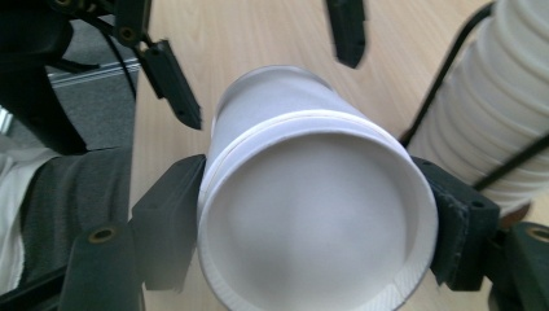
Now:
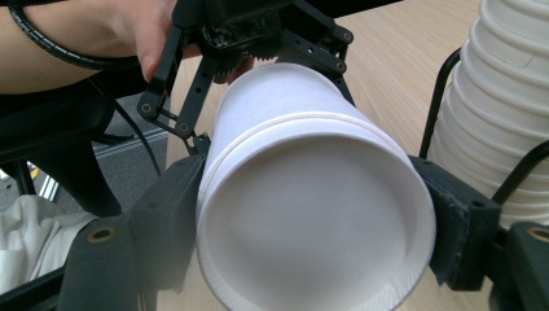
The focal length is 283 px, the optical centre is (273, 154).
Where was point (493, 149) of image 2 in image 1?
[505, 125]
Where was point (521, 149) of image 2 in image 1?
[535, 129]
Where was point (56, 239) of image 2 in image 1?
[9, 176]
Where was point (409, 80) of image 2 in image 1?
[410, 36]
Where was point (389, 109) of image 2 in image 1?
[385, 65]
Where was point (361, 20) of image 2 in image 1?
out of view
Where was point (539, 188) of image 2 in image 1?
[537, 169]
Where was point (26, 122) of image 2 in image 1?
out of view
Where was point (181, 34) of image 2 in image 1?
out of view
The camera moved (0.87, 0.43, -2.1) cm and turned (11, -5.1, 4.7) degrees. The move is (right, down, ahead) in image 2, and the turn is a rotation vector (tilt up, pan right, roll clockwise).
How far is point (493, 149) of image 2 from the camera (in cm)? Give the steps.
Same point in image 1: (505, 125)
Lens distortion: small
Without the rotation = (505, 125) rotated by (-11, 5.1, -4.7) degrees = (547, 158)
Disparity in x = 547 - 493 = 54 px
Pixels from centre = 547 - 273 = 274 px
Depth = (focal length · move right - pixels from centre · move ahead) / disparity = (283 · 0.87 - 274 · (-2.1)) / 54 = (246.21 - (-575.4)) / 54 = 821.61 / 54 = 15.2 cm
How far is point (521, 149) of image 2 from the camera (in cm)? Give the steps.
Same point in image 1: (535, 129)
Lens distortion: small
Without the rotation = (535, 129) rotated by (-11, 5.1, -4.7) degrees = (583, 159)
Disparity in x = 583 - 521 = 62 px
Pixels from centre = 583 - 273 = 310 px
Depth = (focal length · move right - pixels from centre · move ahead) / disparity = (283 · 0.87 - 310 · (-2.1)) / 62 = (246.21 - (-651)) / 62 = 897.21 / 62 = 14.5 cm
